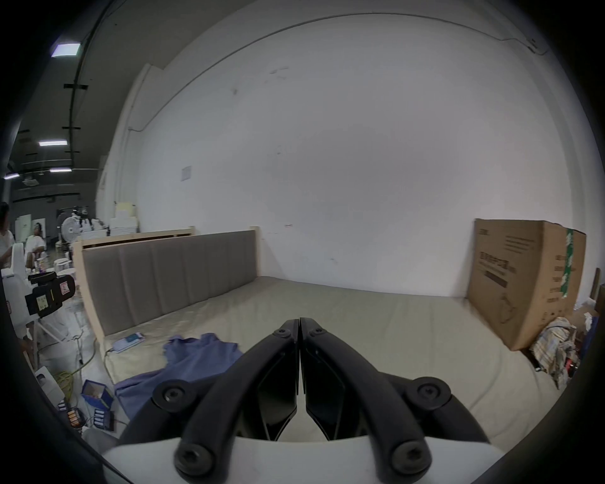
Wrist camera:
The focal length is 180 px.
### What's the as-the-crow-flies distance from the surface at 186,240 to the surface at 342,121? Reply in plain English.
Approximately 120.2 centimeters.

### Quick one: depth of the surface at 190,137? Reply in plain English.
The depth is 165.9 centimeters.

### Distance from camera to the surface at 186,240: does it exceed 50 centimeters? Write 1 for yes and 0 for no.
1

### the depth at the surface at 388,270? Reply in plain English.
It's about 102.3 centimeters away.

### Less than 40 centimeters between the lens and the surface at 202,252? Write 1 for yes and 0 for no.
0

### How far is the surface at 361,352 from where the picture was taken? Reply in plain English.
51.3 centimeters from the camera.

### The surface at 342,121 — depth? Reply in plain English.
I'd estimate 102.0 centimeters.

### Find the distance between the surface at 158,201 and the camera. Reply in plain English.
Approximately 211.2 centimeters.

